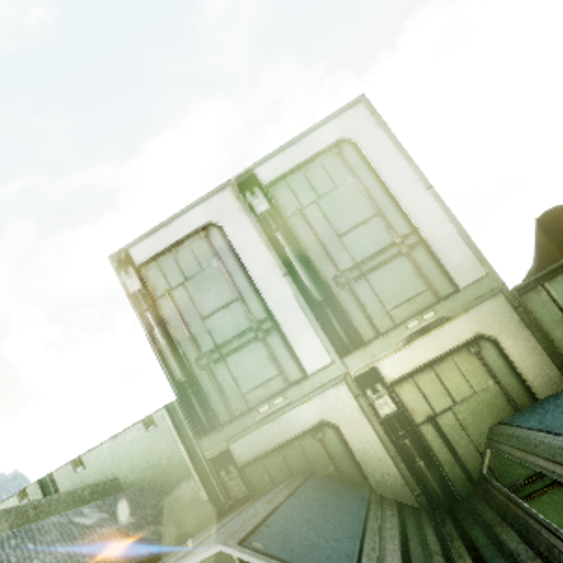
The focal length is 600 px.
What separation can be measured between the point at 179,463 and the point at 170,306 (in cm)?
177

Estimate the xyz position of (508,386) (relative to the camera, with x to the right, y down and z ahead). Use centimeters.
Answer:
(216, 103, 622)

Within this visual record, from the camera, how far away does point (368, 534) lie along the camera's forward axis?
4.24 metres

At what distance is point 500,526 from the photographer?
4.54m

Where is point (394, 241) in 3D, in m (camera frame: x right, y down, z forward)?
(1.17, -0.43, 6.66)

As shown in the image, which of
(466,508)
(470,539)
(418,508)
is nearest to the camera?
(470,539)

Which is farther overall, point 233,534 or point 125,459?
point 125,459

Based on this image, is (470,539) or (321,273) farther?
(321,273)

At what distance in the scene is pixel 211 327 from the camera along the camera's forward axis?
6.80m

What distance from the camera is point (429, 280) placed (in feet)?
21.4

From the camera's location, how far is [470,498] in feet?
19.4

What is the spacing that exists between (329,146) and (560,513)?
433 cm

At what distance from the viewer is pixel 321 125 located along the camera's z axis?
23.0 feet

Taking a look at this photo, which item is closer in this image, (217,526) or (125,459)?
(217,526)

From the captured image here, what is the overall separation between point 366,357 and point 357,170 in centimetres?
209

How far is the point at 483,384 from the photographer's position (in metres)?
6.25

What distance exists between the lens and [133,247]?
712cm

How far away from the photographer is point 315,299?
6.70m

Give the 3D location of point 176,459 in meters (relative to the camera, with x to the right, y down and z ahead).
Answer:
(-1.20, 1.98, 6.55)

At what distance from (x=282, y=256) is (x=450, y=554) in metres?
3.48

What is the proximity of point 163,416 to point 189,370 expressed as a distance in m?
0.60

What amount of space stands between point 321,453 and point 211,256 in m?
2.50

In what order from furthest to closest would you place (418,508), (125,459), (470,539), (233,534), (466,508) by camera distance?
(125,459)
(418,508)
(466,508)
(470,539)
(233,534)
